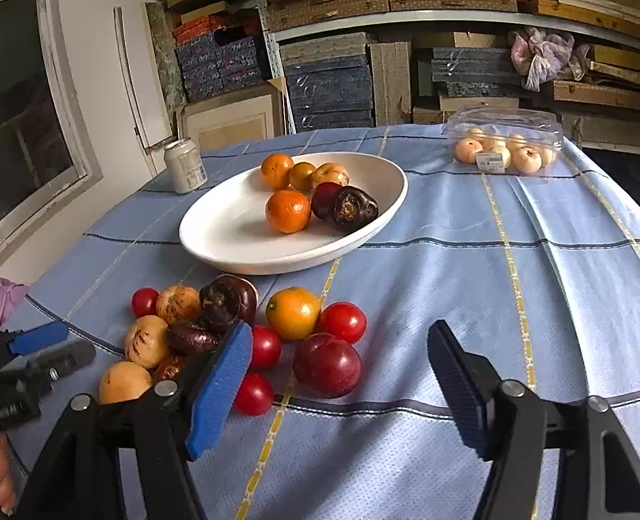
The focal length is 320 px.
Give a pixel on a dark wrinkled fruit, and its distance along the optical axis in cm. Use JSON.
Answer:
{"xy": [352, 209], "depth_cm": 28.8}

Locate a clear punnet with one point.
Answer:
(505, 142)

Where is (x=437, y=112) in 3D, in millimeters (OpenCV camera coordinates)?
(487, -620, 1154)

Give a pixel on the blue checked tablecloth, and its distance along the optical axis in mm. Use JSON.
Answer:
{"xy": [523, 227], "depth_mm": 270}

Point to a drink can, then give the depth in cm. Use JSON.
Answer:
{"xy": [184, 166], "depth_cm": 49.2}

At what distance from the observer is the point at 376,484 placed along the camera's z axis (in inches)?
5.14

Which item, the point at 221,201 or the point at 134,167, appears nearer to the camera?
the point at 221,201

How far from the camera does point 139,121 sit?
4.273ft

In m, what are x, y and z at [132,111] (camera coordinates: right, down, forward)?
(-0.958, -0.731, 1.252)

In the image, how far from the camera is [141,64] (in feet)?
3.925

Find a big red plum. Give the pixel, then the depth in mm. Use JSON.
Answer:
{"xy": [327, 364], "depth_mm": 166}

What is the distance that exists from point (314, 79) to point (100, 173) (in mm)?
1101

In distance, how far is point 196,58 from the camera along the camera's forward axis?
1.363 m

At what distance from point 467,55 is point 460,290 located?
1.228 meters

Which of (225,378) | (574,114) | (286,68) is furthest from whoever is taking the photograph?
(286,68)

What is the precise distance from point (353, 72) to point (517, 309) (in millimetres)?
1309

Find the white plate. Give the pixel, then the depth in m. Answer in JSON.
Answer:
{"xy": [220, 237], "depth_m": 0.345}

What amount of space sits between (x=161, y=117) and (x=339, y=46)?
99.4 centimetres

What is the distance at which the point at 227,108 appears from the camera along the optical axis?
1.347 metres

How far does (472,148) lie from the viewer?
0.392 meters

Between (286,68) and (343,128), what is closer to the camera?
(343,128)

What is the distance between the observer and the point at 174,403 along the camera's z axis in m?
0.068

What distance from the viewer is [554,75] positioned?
0.789 meters
